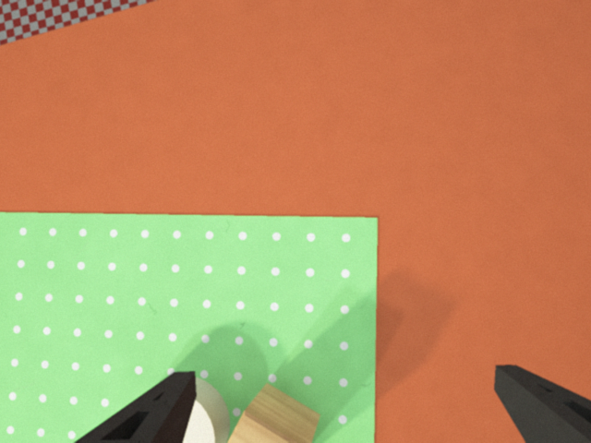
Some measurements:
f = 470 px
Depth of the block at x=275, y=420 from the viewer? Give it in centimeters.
approx. 20.7 cm
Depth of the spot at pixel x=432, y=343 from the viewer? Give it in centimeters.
approx. 23.4 cm
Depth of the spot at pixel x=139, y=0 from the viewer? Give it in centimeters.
approx. 98.9 cm
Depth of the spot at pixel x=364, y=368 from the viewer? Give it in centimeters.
approx. 23.8 cm
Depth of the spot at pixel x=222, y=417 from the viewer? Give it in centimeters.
approx. 23.8 cm
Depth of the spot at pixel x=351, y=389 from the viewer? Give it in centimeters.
approx. 23.9 cm
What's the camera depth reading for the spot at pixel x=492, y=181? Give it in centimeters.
approx. 23.5 cm
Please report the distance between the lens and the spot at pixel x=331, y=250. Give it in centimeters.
approx. 24.5 cm
